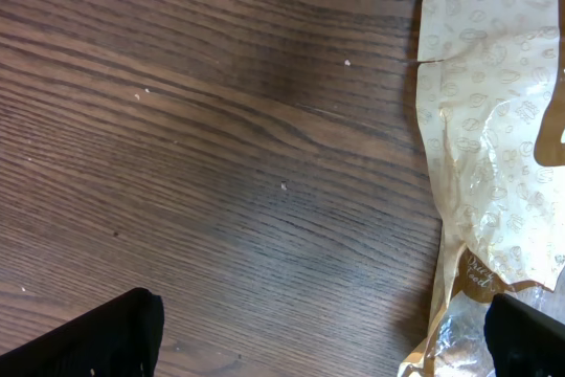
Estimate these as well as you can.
Q1. left/right + up/down from the gripper's centerline to the bag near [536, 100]
A rough figure will do.
A1. Correction is 7 centimeters right and 5 centimeters up.

